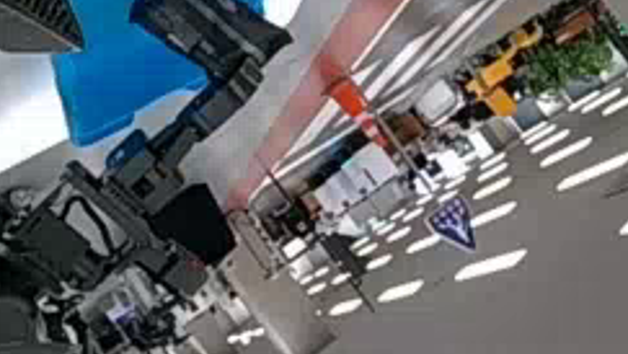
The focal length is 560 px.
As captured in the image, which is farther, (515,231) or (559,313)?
(515,231)

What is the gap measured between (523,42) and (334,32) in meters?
6.687

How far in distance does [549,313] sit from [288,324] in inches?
158.35

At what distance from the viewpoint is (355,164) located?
9.116m

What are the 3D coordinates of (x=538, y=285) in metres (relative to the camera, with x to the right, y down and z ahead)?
(1.918, 0.936, 4.871)

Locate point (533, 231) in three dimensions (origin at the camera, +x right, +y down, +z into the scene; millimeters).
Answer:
(2397, 603, 6257)

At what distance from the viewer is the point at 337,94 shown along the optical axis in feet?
16.432

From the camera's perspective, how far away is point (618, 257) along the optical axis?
4.465 metres

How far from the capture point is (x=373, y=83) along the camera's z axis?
6335 millimetres

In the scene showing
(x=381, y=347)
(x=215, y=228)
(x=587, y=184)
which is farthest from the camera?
(x=587, y=184)

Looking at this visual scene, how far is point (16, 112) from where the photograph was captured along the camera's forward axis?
1.987 feet

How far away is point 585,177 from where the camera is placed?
7.096 m

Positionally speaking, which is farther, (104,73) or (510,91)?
(510,91)

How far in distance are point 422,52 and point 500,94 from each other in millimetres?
3525

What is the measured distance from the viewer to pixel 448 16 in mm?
5797

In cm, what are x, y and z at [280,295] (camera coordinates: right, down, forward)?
(-47.4, 165.8, 770.7)

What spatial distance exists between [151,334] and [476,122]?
21.024 feet

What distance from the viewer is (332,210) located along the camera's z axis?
9564 millimetres

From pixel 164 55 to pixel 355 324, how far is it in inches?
267.43

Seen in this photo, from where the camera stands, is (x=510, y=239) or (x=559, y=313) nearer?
(x=559, y=313)

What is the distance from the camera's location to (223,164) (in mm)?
5314

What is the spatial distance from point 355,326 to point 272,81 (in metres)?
4.011

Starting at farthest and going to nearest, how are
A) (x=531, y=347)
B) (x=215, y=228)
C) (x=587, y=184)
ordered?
(x=587, y=184), (x=215, y=228), (x=531, y=347)
